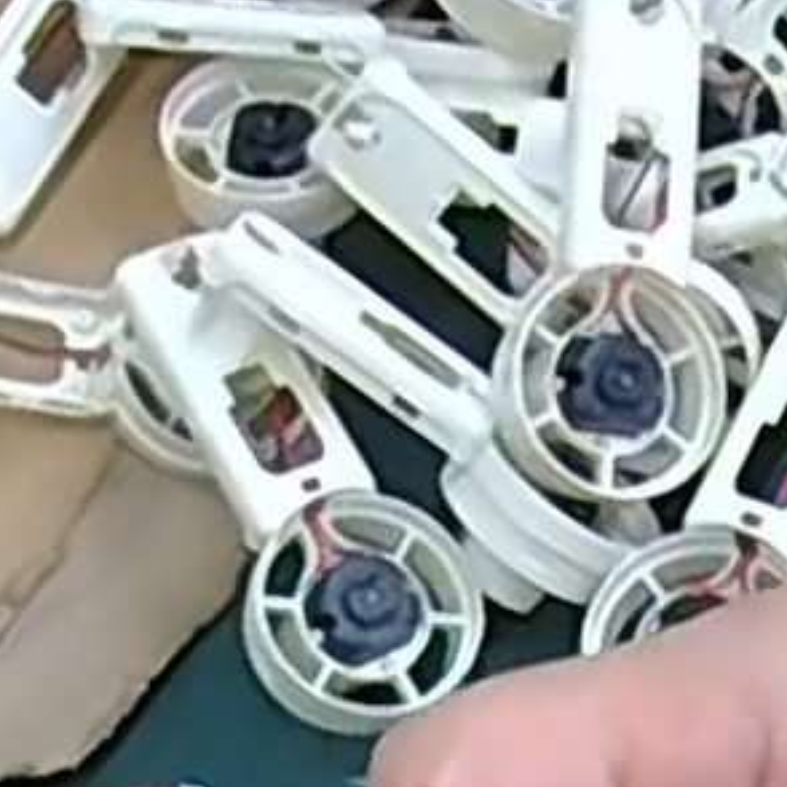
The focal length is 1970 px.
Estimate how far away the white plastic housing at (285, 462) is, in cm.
34.5
